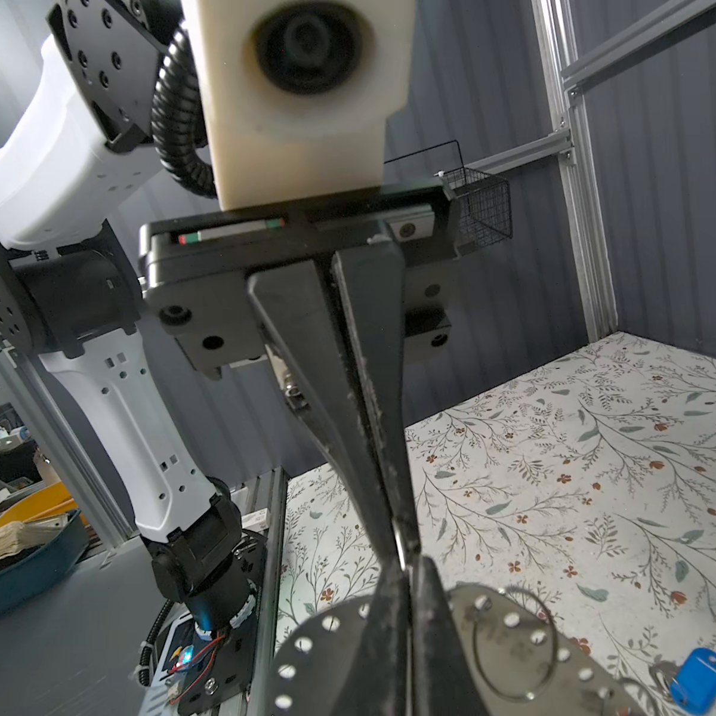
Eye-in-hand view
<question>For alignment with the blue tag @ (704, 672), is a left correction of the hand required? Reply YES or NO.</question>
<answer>NO</answer>
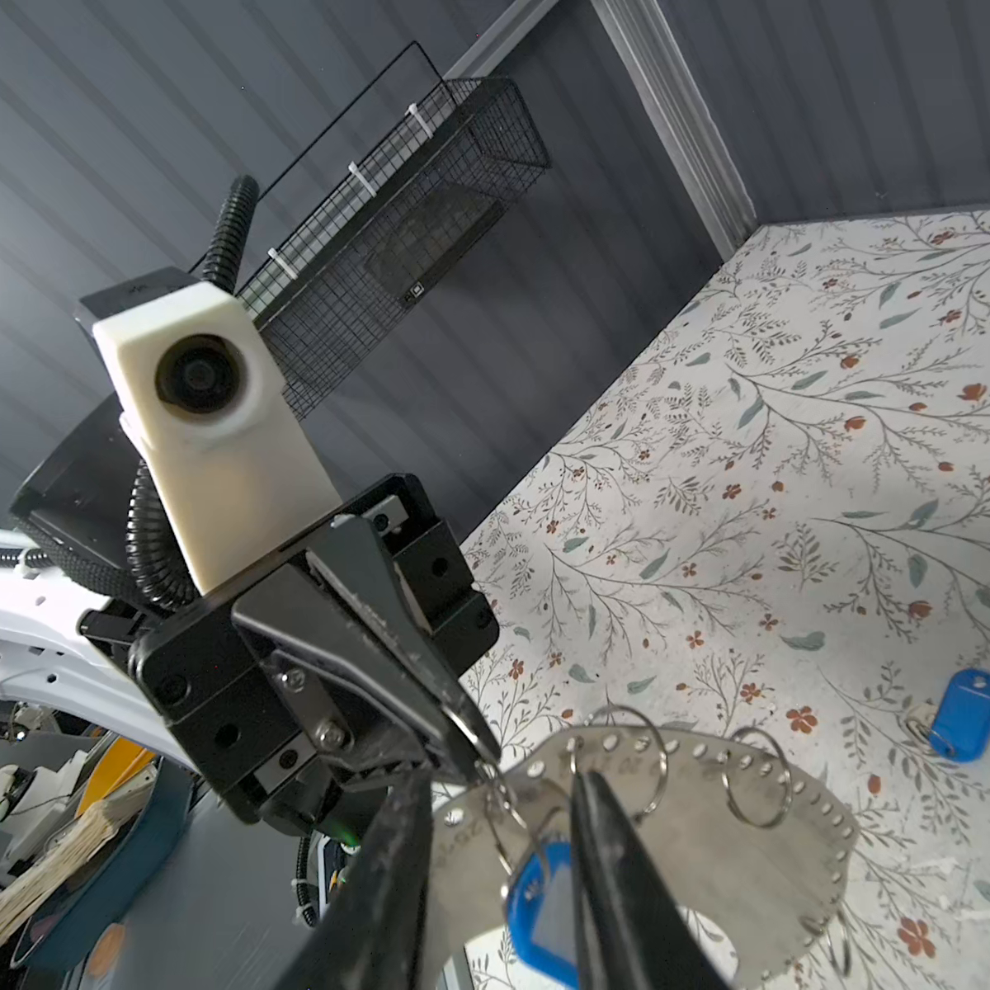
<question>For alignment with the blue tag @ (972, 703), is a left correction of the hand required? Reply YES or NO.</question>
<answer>NO</answer>
